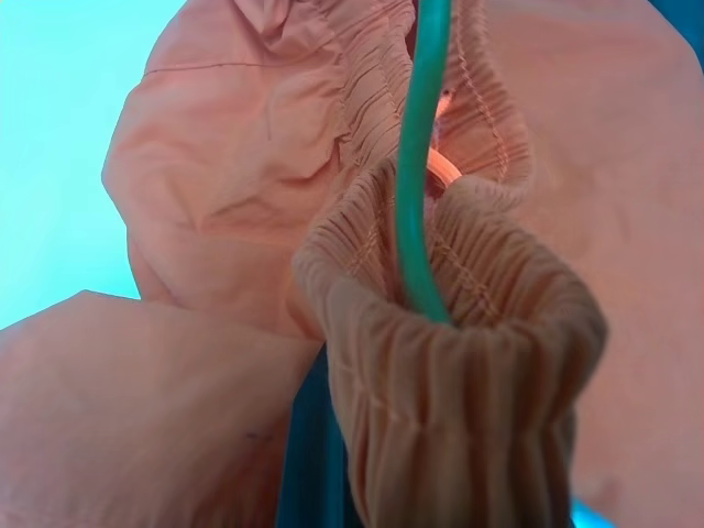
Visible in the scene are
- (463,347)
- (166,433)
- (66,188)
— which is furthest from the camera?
(66,188)

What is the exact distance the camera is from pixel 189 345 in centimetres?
13.7

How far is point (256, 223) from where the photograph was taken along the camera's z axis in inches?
5.80

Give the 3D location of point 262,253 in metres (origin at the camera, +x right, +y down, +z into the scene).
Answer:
(-0.030, -0.004, 0.144)

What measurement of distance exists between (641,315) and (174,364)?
6.22 inches

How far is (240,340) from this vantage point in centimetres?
13.5

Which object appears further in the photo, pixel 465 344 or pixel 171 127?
pixel 171 127

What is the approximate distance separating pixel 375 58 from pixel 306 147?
0.04 meters

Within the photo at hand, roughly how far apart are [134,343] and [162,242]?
0.114 ft

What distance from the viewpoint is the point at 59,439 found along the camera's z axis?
0.433 ft

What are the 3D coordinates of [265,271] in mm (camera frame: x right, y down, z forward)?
(-29, 2, 143)

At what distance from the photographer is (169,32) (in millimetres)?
180

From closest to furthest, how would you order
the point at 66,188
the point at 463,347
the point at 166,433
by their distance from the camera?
1. the point at 463,347
2. the point at 166,433
3. the point at 66,188

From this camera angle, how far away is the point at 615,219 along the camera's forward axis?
15.6cm

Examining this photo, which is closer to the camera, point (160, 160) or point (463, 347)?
point (463, 347)

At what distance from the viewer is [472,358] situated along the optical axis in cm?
7.4

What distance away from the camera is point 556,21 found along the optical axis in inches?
7.16

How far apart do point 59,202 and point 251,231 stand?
0.345 ft

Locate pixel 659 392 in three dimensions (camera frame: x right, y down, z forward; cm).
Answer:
(10.2, 4.3, 14.2)

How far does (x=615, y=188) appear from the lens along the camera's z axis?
0.16 metres

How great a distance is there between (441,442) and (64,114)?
23.2 cm
